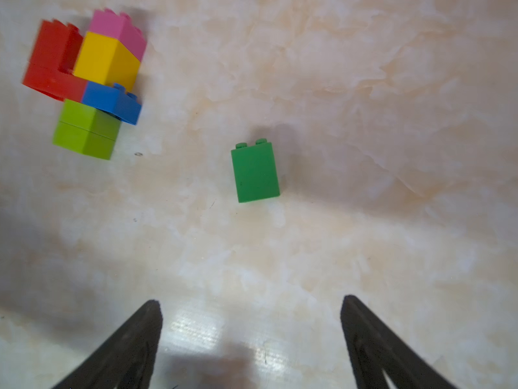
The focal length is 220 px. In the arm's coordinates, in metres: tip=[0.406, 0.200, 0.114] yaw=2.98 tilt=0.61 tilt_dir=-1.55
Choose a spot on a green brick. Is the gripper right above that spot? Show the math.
Green brick: pixel (253, 159)
Where the gripper would land: (266, 264)
Gap right in the image ≈ -0.007 m
Gap up in the image ≈ 0.079 m
Image right, in the arm's axes = (cos(yaw), sin(yaw)) = (cos(2.98), sin(2.98)) = (-0.987, 0.161)
Image up, in the arm's axes = (-sin(yaw), cos(yaw)) = (-0.161, -0.987)
Move = gap right × image right + gap up × image up = -0.007 × (-0.987, 0.161) + 0.079 × (-0.161, -0.987) = (-0.006, -0.079) m
Target = tip + move = (0.406, 0.200) + (-0.006, -0.079) = (0.400, 0.121) m
Length of the move = √((-0.006)² + (-0.079)²) = 0.079 m
Lined up (within 0.02 m)? 0.079 ≥ 0.02, so no
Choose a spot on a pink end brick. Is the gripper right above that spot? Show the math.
Pink end brick: pixel (111, 25)
Where the gripper would land: (266, 264)
Gap right in the image ≈ -0.129 m
Gap up in the image ≈ 0.191 m
Image right, in the arm's axes = (cos(yaw), sin(yaw)) = (cos(2.98), sin(2.98)) = (-0.987, 0.161)
Image up, in the arm's axes = (-sin(yaw), cos(yaw)) = (-0.161, -0.987)
Move = gap right × image right + gap up × image up = -0.129 × (-0.987, 0.161) + 0.191 × (-0.161, -0.987) = (0.097, -0.209) m
Target = tip + move = (0.406, 0.200) + (0.097, -0.209) = (0.503, -0.009) m
Length of the move = √(0.097² + (-0.209)²) = 0.230 m
Lined up (within 0.02 m)? 0.230 ≥ 0.02, so no
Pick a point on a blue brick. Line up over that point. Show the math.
Blue brick: pixel (109, 99)
Where the gripper would land: (266, 264)
Gap right in the image ≈ -0.129 m
Gap up in the image ≈ 0.130 m
Image right, in the arm's axes = (cos(yaw), sin(yaw)) = (cos(2.98), sin(2.98)) = (-0.987, 0.161)
Image up, in the arm's axes = (-sin(yaw), cos(yaw)) = (-0.161, -0.987)
Move = gap right × image right + gap up × image up = -0.129 × (-0.987, 0.161) + 0.130 × (-0.161, -0.987) = (0.106, -0.149) m
Target = tip + move = (0.406, 0.200) + (0.106, -0.149) = (0.512, 0.051) m
Length of the move = √(0.106² + (-0.149)²) = 0.183 m
Lined up before the move (within 0.02 m)? 0.183 ≥ 0.02, so no
